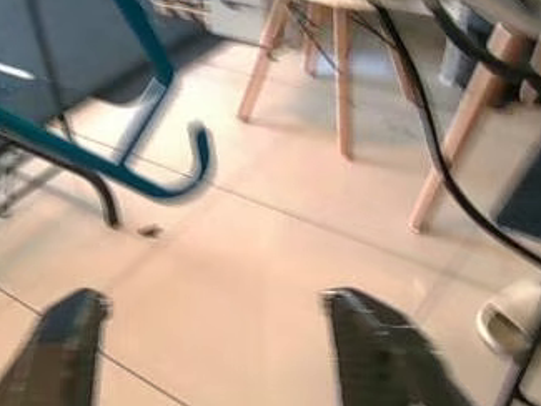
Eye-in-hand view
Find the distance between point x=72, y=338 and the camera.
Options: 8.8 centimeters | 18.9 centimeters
8.8 centimeters
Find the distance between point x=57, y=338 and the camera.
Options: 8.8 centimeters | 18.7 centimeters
8.8 centimeters
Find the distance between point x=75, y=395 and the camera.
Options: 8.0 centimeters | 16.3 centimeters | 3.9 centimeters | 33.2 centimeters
8.0 centimeters
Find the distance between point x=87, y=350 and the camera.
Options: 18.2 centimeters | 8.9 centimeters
8.9 centimeters
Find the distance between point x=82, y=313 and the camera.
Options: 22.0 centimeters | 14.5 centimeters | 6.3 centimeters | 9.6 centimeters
9.6 centimeters
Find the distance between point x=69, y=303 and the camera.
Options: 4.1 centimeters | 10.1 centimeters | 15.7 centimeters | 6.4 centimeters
10.1 centimeters
